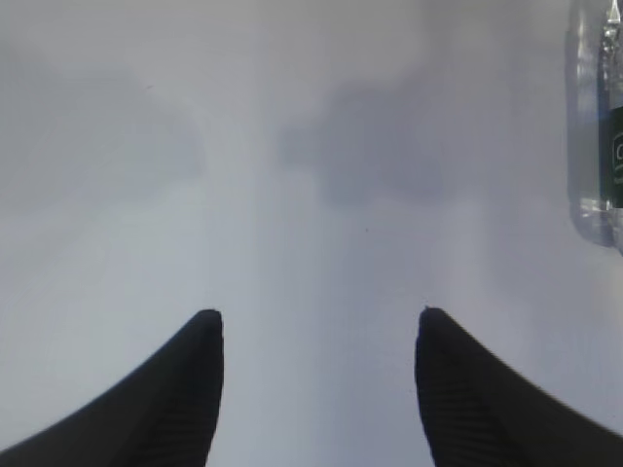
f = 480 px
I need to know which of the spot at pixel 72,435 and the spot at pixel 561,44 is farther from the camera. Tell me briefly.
Farther: the spot at pixel 561,44

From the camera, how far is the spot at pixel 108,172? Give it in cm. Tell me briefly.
About 23.8 cm from the camera.

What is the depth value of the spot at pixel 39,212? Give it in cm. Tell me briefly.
Estimated at 23.4 cm.

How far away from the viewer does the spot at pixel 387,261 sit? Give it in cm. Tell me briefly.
26.1 cm.

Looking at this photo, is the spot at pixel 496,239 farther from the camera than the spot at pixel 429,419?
yes

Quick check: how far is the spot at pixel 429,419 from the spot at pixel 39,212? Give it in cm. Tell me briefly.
About 20.8 cm apart.

